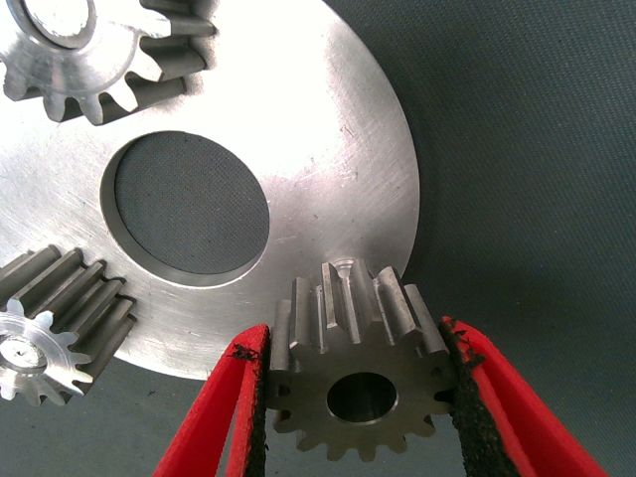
Given the spot at pixel 602,310 and the smaller gear seen at 358,382, return the one farther from the camera.
That would be the spot at pixel 602,310.

Given the spot at pixel 148,287 and the spot at pixel 312,404, return the one farther from the camera.
That would be the spot at pixel 148,287.

Given the spot at pixel 36,432 and the spot at pixel 575,303, return the one farther from the camera.
That would be the spot at pixel 36,432.

please estimate depth for the spot at pixel 491,115
In centimeters, please.
That's 10.3 cm.

Find the depth of the spot at pixel 322,31. In centimeters, please.
9.2 cm or so.

The spot at pixel 602,310 is how far from the smaller gear seen at 358,382? In centimeters, please.
The distance is about 9.5 cm.

